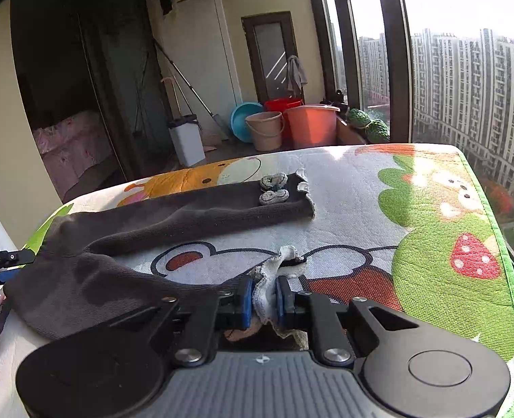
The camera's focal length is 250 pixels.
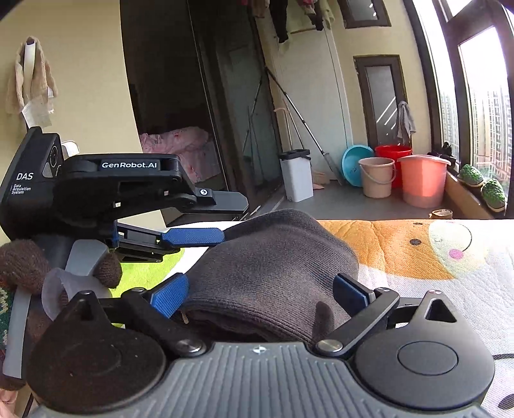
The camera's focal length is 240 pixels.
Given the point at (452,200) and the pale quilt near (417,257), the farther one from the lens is the point at (452,200).
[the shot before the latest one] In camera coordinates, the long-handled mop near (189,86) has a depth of 2.00 m.
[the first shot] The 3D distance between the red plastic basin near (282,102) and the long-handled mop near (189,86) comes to 0.84 m.
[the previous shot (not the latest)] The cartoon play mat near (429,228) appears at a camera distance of 0.21 m.
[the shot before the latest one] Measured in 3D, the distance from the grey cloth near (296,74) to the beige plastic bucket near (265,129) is 0.67 m.
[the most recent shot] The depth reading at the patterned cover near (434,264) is 0.19 m.
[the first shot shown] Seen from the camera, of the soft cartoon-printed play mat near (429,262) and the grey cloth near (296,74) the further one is the grey cloth.
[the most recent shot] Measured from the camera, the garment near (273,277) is 0.14 m away.
